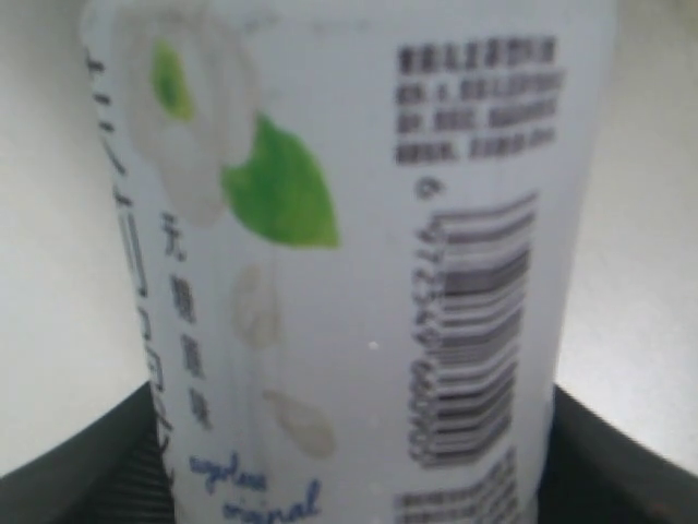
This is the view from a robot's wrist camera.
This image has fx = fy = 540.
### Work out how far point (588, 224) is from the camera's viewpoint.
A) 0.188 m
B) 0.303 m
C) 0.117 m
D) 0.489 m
C

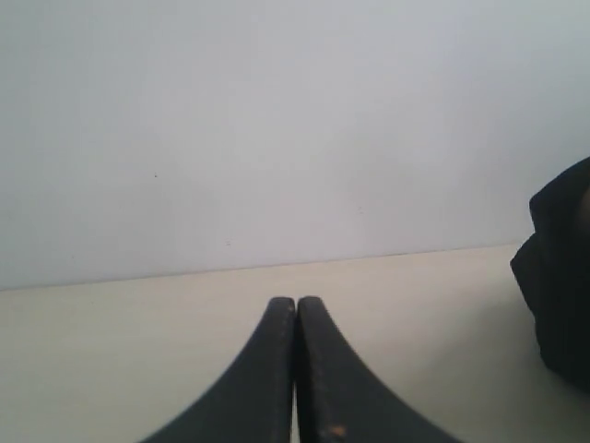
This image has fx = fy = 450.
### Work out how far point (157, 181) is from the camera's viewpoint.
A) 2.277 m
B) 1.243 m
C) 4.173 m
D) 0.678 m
D

